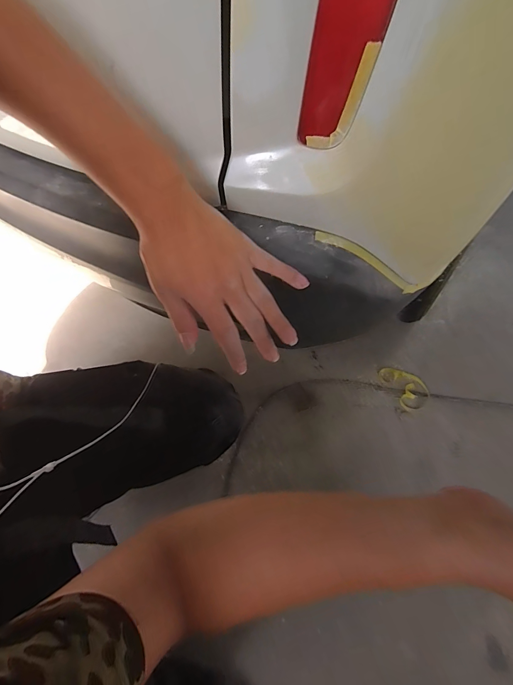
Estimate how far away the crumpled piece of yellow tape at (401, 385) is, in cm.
83.3
